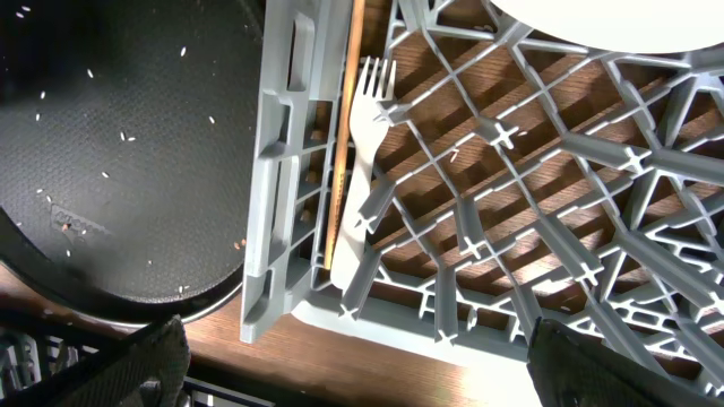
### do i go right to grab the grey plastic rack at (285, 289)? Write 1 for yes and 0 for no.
0

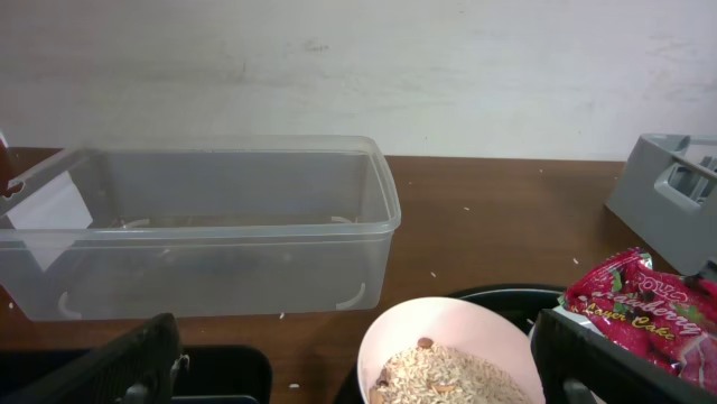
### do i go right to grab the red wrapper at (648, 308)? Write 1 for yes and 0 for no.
1

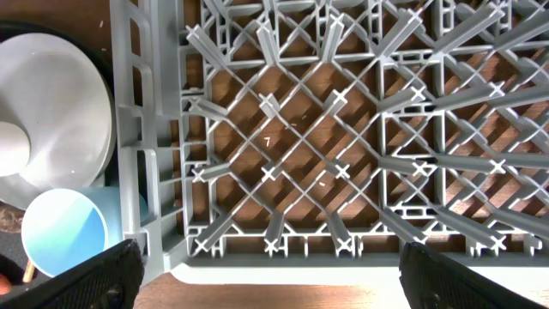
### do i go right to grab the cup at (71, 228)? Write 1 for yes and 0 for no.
0

